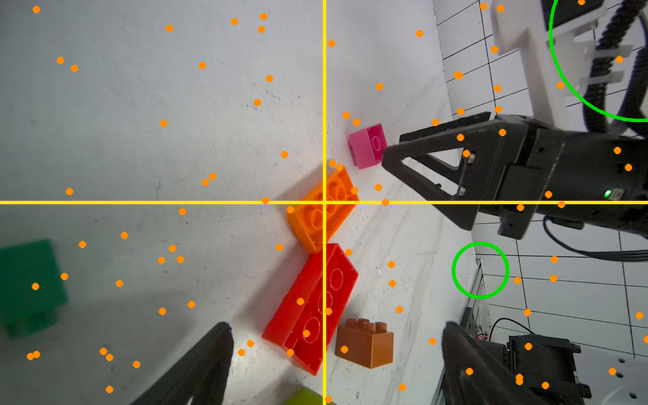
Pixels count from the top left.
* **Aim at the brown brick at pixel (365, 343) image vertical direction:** down
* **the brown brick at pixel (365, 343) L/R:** right
